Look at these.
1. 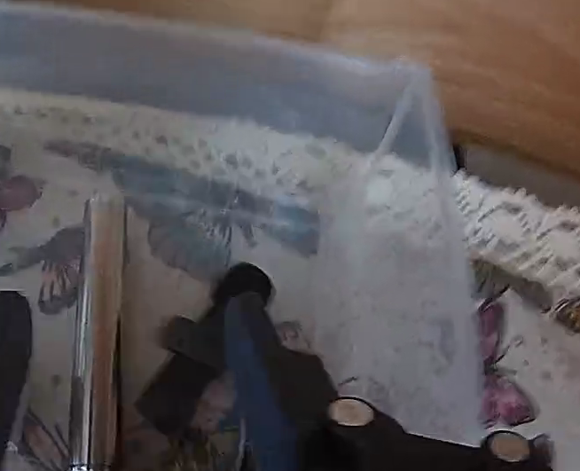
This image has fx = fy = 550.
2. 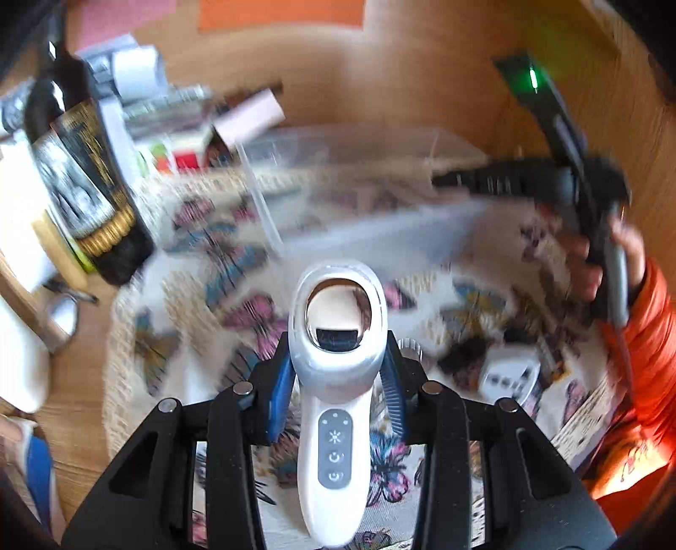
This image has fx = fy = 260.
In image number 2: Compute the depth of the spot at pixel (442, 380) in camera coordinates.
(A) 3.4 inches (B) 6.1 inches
(B)
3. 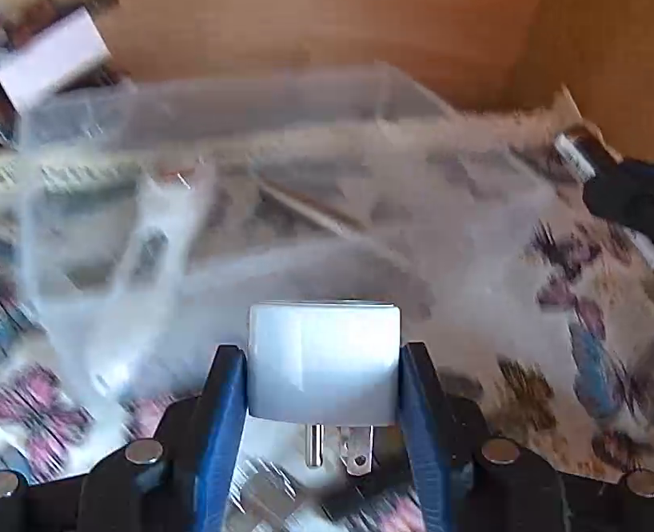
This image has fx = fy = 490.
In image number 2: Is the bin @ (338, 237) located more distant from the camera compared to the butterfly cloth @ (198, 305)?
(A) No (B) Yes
(A)
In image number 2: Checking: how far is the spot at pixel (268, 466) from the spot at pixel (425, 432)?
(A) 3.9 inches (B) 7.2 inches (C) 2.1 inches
(A)
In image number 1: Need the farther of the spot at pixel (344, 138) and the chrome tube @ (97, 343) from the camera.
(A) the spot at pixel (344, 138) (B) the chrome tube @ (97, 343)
(A)
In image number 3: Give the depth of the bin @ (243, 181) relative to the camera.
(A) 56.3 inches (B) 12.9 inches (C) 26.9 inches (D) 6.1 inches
(B)
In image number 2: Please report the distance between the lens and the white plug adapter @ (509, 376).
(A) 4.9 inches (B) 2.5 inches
(A)
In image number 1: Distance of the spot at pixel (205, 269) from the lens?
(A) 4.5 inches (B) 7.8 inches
(B)
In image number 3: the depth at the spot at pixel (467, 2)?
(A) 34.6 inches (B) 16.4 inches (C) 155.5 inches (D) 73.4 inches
(B)
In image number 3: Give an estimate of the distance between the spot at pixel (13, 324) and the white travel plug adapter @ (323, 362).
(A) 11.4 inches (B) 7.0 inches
(B)
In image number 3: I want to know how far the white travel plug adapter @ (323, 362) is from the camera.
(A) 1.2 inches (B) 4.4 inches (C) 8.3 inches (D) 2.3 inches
(B)
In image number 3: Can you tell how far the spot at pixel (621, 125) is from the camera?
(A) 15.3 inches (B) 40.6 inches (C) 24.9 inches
(A)
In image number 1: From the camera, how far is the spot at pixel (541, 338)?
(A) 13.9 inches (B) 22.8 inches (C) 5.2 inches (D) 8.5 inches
(D)
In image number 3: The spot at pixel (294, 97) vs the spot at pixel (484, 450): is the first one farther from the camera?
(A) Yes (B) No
(A)
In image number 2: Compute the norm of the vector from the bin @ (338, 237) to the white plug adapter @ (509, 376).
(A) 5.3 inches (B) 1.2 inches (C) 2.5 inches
(A)
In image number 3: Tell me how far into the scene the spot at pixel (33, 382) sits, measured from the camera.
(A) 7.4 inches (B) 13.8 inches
(A)
